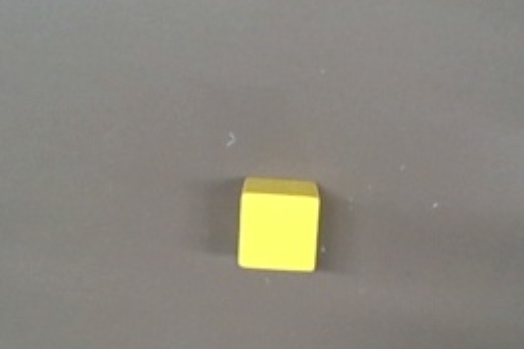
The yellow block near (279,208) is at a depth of 49.4 centimeters.
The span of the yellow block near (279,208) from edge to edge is 4.9 centimeters.
